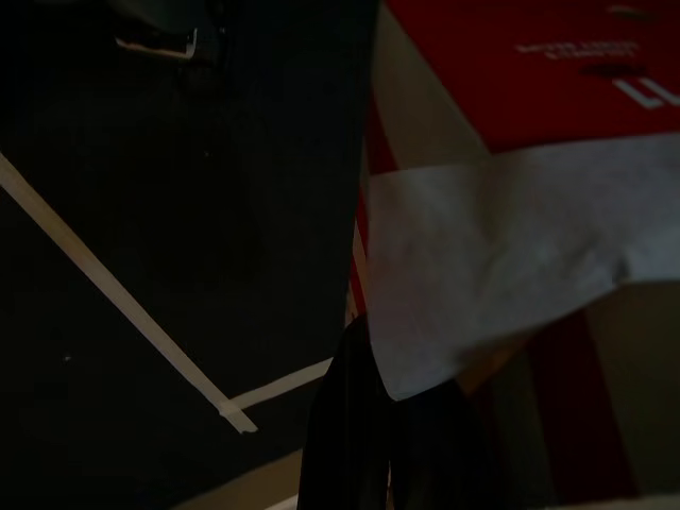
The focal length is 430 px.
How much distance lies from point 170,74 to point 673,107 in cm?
63.6

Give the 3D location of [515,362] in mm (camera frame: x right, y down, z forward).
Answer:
(32, 20, 77)

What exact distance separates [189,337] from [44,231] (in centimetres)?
28.3

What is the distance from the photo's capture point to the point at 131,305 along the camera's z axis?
72.3cm

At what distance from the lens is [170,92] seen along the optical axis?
0.605m

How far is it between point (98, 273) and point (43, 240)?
91mm

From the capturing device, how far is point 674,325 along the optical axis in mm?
67

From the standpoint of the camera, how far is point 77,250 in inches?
26.43

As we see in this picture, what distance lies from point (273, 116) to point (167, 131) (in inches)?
6.15

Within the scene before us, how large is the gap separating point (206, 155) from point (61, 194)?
0.219 m

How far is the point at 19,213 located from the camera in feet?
2.066

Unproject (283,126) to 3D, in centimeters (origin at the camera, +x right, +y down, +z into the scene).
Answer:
(-8.6, -18.8, 64.3)

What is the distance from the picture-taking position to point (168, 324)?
74.6 centimetres

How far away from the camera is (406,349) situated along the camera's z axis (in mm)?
72

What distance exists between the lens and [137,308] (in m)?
0.727

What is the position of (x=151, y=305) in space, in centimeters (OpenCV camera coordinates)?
(-32.1, 9.1, 72.7)

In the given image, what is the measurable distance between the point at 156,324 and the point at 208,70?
1.411 ft

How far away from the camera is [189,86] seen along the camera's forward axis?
0.605 metres
